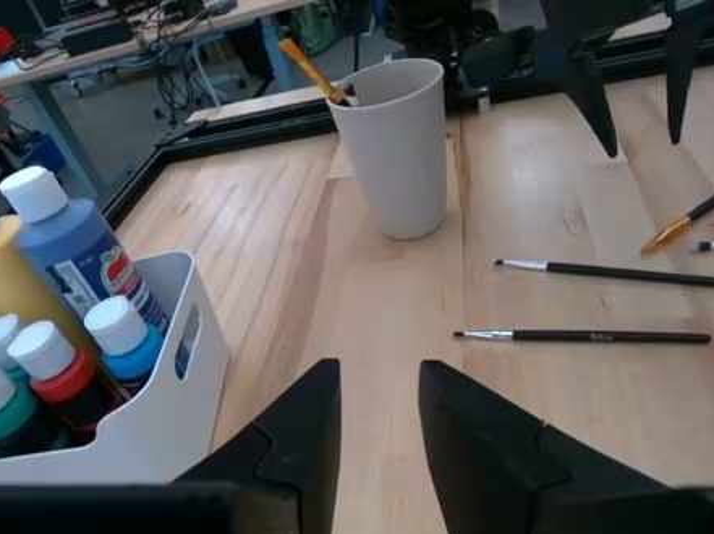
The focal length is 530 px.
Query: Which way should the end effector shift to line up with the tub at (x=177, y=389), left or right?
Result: Left!
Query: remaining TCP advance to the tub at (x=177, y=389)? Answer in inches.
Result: Approx. 6.2in.
